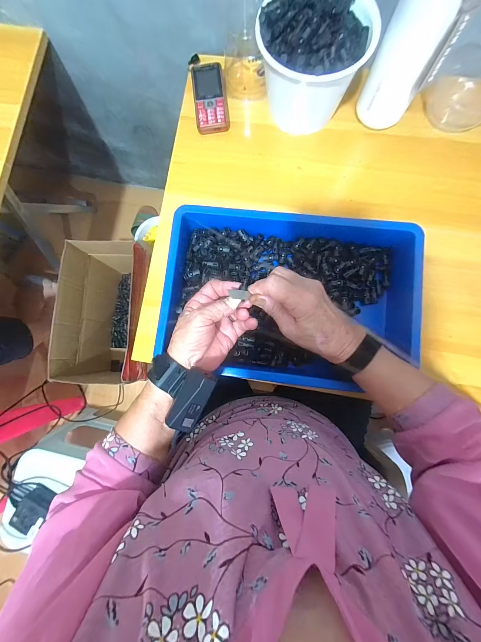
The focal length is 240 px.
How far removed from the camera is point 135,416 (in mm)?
292

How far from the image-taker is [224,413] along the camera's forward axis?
40.8 centimetres

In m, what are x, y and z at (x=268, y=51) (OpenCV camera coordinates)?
(0.039, -0.377, 0.343)

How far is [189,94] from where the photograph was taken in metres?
0.46

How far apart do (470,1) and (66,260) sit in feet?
2.81

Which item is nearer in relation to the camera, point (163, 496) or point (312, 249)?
point (163, 496)

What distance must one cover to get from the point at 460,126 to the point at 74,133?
1.01 meters

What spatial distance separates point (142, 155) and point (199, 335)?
0.84 meters

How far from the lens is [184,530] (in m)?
0.21

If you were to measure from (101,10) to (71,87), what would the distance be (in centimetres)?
24.0

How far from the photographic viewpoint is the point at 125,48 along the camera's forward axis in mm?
514

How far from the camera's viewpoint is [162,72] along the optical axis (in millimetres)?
548

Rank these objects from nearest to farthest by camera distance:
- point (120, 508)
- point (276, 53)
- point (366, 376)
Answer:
point (120, 508), point (366, 376), point (276, 53)

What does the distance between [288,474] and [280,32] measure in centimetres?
56.6

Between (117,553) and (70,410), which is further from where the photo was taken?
(70,410)

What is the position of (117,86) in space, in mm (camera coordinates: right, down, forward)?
(-302, -573, 599)

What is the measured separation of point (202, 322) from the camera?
28.8 cm

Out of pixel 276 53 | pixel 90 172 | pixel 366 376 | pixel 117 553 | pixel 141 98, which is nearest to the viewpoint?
pixel 117 553

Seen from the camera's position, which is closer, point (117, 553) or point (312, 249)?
point (117, 553)

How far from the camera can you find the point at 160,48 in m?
0.50

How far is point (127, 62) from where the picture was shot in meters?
0.54

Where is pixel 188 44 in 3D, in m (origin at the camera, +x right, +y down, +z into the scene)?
(-0.104, -0.549, 0.486)

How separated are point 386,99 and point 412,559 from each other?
1.942 feet
